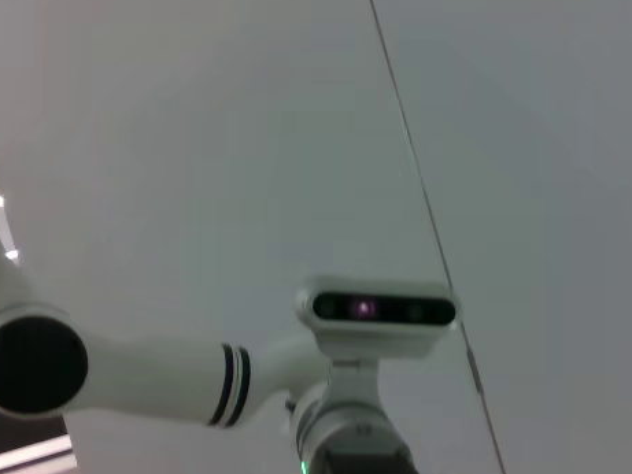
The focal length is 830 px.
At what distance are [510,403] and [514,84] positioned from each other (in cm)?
30.8

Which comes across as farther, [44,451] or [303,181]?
[44,451]

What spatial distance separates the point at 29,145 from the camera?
2.639 feet

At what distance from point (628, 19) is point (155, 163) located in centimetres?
47.6

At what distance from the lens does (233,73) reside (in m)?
0.808

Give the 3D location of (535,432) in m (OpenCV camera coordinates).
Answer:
(0.209, 0.186, 0.776)

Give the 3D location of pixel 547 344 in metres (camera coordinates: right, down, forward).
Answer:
(0.222, 0.103, 0.782)

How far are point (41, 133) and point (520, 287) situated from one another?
475 millimetres

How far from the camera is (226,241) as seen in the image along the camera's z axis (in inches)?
31.24

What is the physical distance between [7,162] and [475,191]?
441 millimetres

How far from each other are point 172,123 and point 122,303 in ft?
0.578

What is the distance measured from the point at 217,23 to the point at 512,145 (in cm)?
30.6

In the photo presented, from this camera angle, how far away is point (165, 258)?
79.3cm

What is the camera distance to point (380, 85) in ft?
2.641

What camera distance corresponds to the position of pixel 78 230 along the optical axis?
796mm

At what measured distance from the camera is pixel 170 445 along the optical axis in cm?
77.3

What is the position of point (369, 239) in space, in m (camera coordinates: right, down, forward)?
(0.051, 0.002, 0.792)

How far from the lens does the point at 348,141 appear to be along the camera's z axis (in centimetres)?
80.1

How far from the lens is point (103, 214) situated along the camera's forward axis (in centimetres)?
79.7

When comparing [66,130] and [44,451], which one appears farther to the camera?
[44,451]
